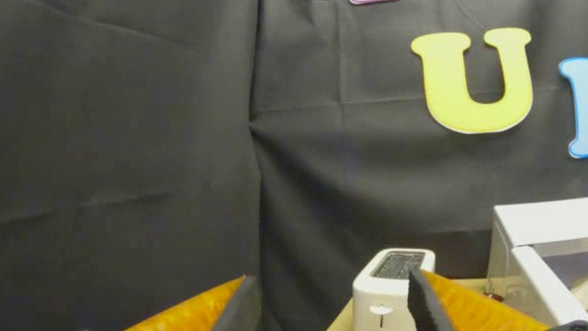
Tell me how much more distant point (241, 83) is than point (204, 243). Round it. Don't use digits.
Seventeen centimetres.
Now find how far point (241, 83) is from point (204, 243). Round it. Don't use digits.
Fifty-three centimetres.
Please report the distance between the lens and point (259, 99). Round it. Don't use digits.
Ninety-nine centimetres.
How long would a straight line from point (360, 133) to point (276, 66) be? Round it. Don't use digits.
Thirty-seven centimetres.
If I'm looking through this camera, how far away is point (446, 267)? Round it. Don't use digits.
Seventy-eight centimetres.
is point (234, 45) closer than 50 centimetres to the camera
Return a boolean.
False
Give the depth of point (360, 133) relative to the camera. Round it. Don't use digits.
Eighty-seven centimetres.
